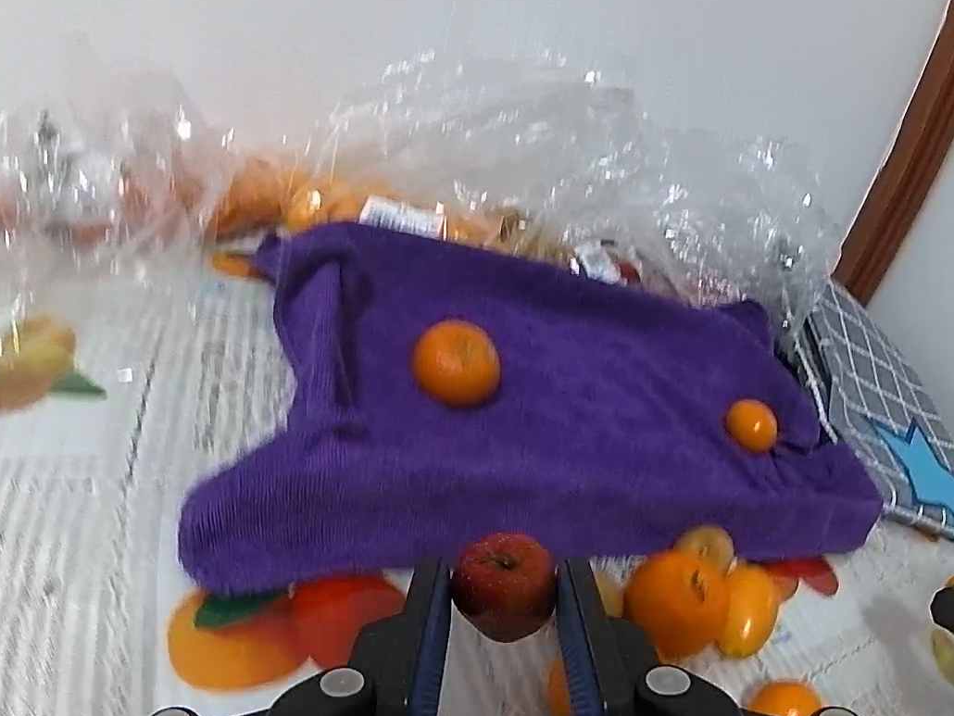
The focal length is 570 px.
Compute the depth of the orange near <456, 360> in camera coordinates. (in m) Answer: 0.259
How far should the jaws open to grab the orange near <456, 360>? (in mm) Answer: 41
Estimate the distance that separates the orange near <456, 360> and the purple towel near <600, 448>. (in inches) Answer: 3.5
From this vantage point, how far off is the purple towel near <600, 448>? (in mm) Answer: 292
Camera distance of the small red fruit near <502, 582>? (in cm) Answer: 11.1
